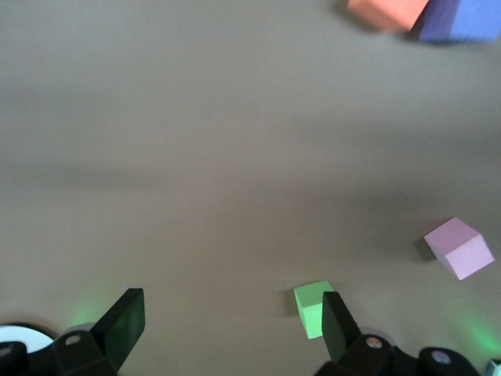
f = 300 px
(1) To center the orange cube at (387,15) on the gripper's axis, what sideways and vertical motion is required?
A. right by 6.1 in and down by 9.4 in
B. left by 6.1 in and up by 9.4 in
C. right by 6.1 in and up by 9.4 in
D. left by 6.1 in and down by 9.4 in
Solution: C
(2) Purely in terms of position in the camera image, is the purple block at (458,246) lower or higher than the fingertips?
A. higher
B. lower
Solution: A
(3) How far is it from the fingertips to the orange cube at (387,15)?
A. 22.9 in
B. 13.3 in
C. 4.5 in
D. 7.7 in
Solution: B
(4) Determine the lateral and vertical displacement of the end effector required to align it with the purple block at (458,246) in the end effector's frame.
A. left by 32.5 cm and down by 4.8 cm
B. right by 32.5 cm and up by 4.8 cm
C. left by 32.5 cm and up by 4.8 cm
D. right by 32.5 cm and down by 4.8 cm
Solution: D
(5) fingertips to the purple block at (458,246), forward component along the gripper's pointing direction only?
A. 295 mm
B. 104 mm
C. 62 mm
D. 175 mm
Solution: A
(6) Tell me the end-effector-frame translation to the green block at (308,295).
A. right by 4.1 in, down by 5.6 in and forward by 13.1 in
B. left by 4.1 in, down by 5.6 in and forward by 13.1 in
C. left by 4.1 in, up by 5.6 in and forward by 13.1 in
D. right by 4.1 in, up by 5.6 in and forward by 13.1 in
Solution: A
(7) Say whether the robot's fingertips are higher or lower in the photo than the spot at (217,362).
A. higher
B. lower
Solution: A
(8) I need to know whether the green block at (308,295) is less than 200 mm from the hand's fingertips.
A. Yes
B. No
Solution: B
